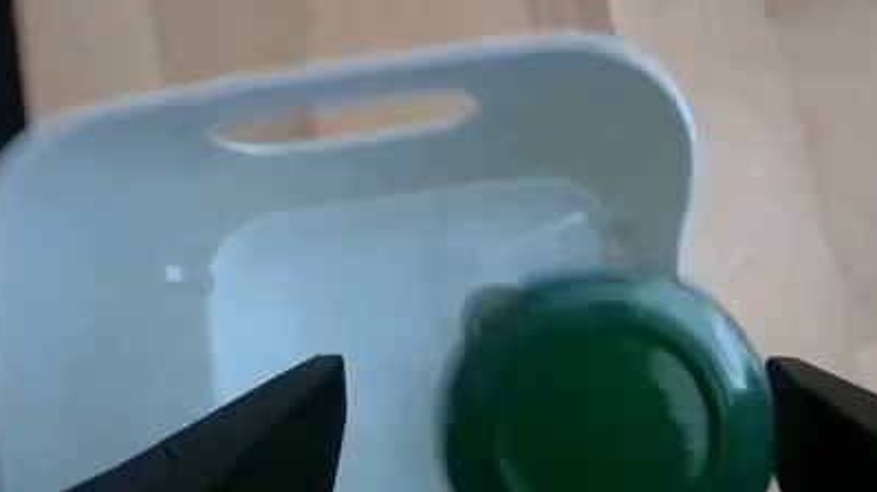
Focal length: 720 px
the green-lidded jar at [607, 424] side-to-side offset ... 0.5 cm right.
